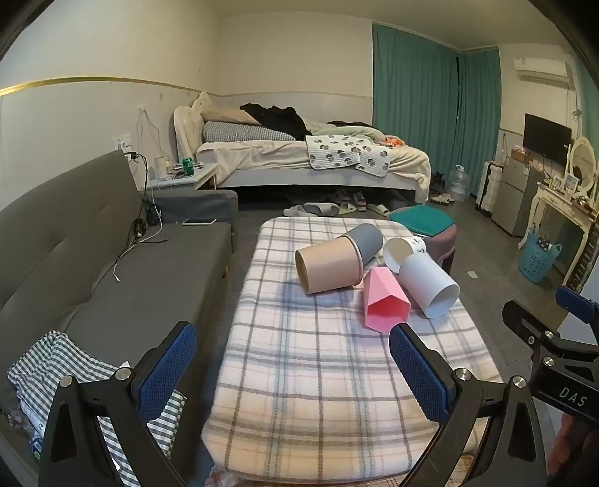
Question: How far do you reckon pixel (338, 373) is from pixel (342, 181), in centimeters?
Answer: That's roughly 174.3 centimeters.

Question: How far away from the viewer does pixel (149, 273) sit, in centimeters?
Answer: Estimated at 72.9 centimeters.

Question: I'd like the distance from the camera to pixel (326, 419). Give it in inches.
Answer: 7.8 inches, roughly.

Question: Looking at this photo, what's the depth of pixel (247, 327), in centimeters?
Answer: That's 31.3 centimeters.

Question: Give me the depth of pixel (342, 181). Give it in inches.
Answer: Somewhere near 72.3 inches.

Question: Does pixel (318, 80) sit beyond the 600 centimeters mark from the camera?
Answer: No

